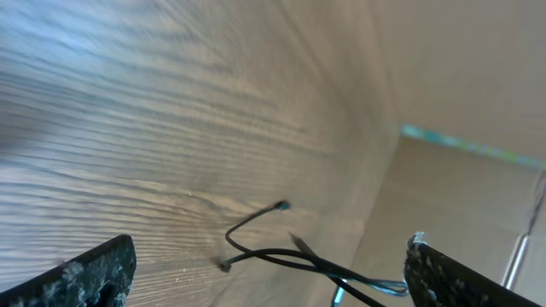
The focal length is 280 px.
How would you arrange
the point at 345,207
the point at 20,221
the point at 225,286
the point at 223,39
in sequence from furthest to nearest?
1. the point at 345,207
2. the point at 225,286
3. the point at 223,39
4. the point at 20,221

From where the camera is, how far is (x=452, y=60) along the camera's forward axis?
1.815 feet

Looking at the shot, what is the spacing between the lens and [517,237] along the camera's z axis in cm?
83.2

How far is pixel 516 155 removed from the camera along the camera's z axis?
0.880 metres

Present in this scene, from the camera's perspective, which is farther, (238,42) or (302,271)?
(302,271)

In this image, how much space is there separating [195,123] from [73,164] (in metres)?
0.096

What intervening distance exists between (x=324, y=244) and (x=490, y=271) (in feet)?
1.929

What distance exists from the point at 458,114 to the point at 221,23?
0.769 meters

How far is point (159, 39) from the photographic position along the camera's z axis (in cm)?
19.3

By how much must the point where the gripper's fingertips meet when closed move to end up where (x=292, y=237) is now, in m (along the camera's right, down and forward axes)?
(0.033, 0.114, 0.395)

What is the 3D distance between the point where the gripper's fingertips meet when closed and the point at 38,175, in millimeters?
151

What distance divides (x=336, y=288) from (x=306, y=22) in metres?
0.876

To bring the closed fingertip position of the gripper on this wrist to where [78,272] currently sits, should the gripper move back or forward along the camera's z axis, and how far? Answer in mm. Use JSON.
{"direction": "back", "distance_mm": 28}

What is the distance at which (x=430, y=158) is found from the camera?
3.287 feet

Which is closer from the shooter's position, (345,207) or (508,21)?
(508,21)

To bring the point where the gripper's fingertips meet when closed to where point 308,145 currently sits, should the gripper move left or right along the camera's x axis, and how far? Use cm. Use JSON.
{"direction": "right", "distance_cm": 5.5}

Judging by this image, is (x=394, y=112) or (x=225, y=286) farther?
(x=394, y=112)

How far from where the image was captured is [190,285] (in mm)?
301

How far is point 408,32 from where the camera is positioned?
520 millimetres

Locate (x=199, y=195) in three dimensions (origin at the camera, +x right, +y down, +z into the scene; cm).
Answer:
(-7.3, 4.1, 27.1)

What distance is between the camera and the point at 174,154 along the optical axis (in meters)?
0.233

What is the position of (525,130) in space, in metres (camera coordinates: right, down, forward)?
(0.657, -0.060, 0.717)

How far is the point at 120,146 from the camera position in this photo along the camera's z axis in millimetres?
193

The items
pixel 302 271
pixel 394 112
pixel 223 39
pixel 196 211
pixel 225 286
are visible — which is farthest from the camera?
pixel 394 112

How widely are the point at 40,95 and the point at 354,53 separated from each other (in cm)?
43.9

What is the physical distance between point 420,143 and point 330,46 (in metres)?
0.796

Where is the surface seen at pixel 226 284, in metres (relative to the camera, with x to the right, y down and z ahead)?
(-0.062, 0.171, 0.361)
